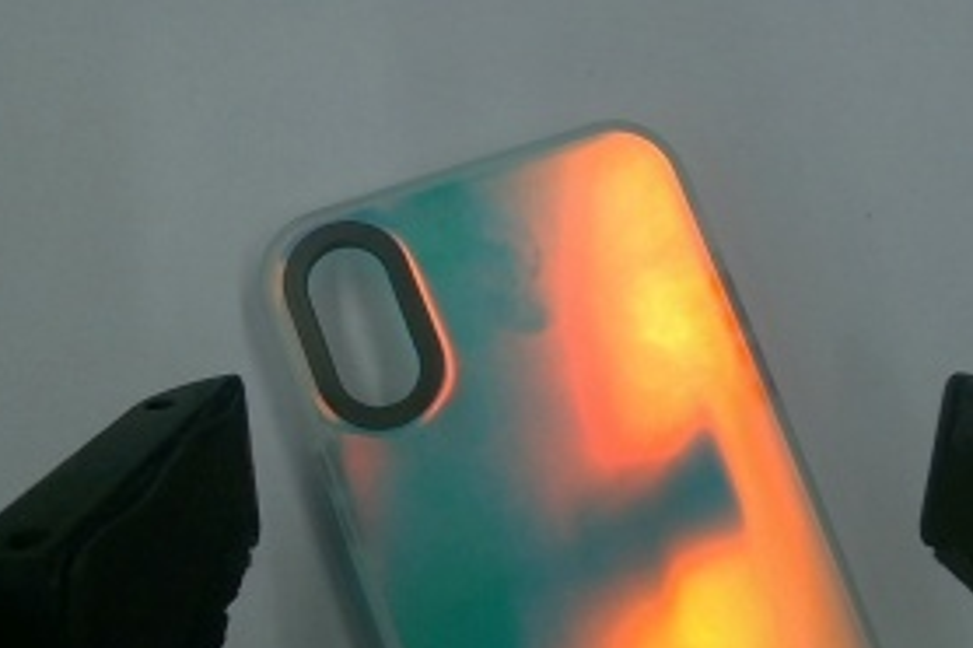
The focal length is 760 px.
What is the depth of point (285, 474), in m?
0.122
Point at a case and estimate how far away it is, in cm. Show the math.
Pixel: (603, 464)
Edges: (341, 589), (788, 434)
Size in the image = sqrt((788 - 341)**2 + (589 - 434)**2) = 473 px
Actual size ~ 8.3 cm
Distance from the camera = focal length * actual size / size in the image = 760 * 8.3 / 473 = 13.3 cm
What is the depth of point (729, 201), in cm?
14.4
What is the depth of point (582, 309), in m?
0.135
